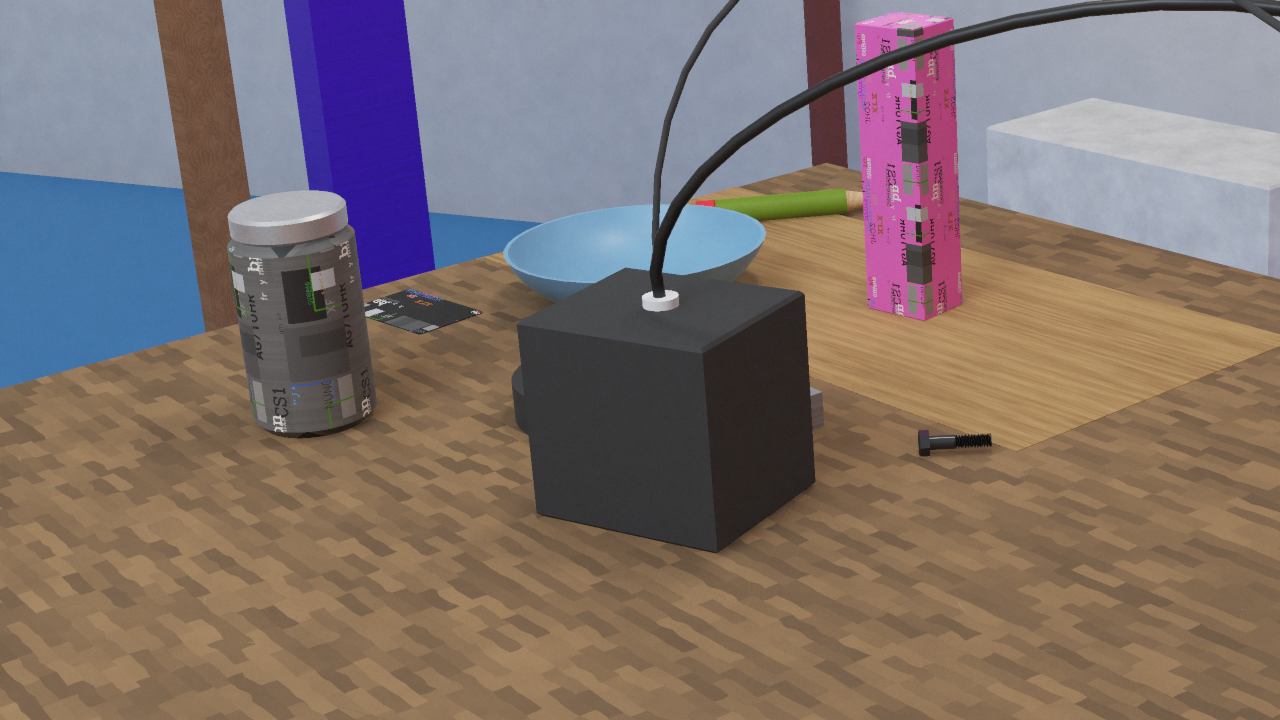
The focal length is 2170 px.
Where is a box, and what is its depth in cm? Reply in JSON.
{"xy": [909, 169], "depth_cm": 134.7}
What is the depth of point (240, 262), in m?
1.24
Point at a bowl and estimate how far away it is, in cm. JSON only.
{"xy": [630, 246], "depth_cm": 152.3}
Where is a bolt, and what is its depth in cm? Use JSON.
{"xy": [950, 441], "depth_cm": 116.8}
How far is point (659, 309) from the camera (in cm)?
109.7
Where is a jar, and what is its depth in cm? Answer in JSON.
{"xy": [301, 313], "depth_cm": 124.0}
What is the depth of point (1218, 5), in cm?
91.9
